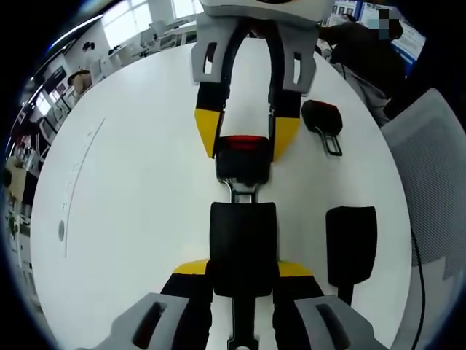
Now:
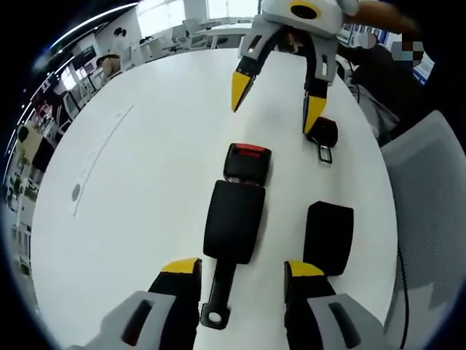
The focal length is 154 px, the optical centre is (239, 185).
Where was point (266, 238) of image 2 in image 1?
[283, 257]
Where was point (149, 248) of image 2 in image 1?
[149, 288]
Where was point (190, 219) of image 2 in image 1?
[187, 250]
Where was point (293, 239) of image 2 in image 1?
[313, 252]
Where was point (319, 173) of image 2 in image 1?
[328, 168]
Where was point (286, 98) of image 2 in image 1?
hidden
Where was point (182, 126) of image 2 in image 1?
[158, 134]
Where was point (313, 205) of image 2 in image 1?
[332, 211]
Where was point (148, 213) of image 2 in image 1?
[138, 248]
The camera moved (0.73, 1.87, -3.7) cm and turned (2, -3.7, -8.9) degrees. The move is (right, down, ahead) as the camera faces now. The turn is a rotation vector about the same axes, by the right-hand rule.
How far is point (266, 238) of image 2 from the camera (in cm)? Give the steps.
In image 1: (283, 257)
Lens distortion: too large to triangulate
Depth by eye ~ 15.6 cm
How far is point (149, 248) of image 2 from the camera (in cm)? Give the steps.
In image 1: (149, 288)
Lens distortion: too large to triangulate
Depth by eye ~ 15.0 cm
